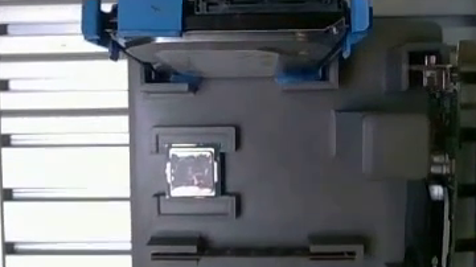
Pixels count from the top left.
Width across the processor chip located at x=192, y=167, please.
About 36 mm, judging by the image.
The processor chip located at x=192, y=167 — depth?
352 mm, roughly.
